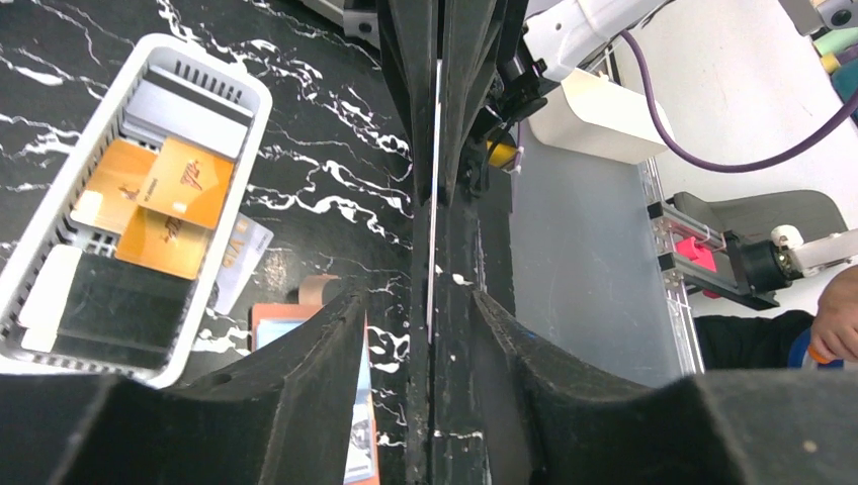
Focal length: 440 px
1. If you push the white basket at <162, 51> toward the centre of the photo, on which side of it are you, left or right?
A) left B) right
A
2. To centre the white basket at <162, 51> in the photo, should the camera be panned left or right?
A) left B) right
A
